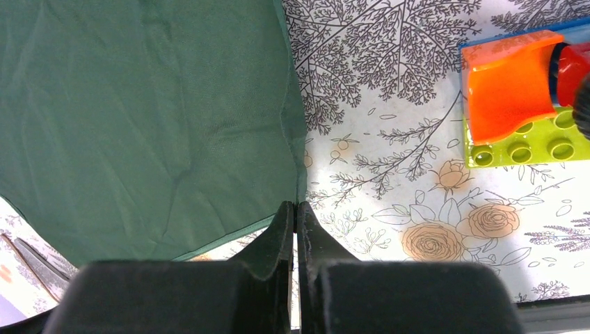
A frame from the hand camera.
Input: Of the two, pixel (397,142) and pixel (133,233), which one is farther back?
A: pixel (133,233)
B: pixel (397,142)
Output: A: pixel (133,233)
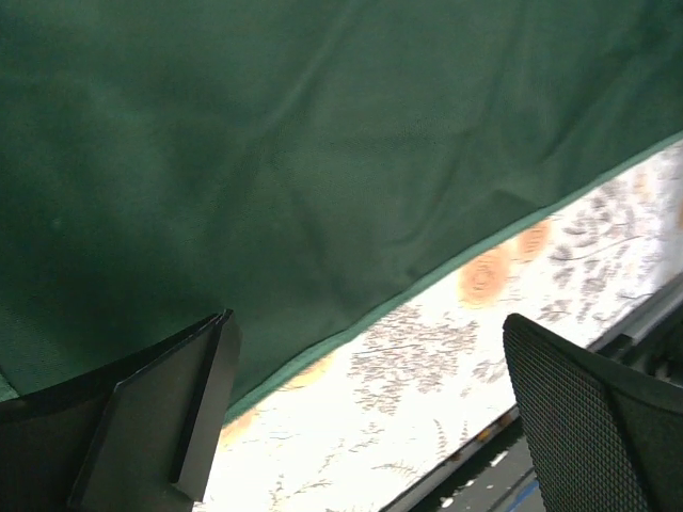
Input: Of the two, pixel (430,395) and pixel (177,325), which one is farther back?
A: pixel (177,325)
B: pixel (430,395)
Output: B: pixel (430,395)
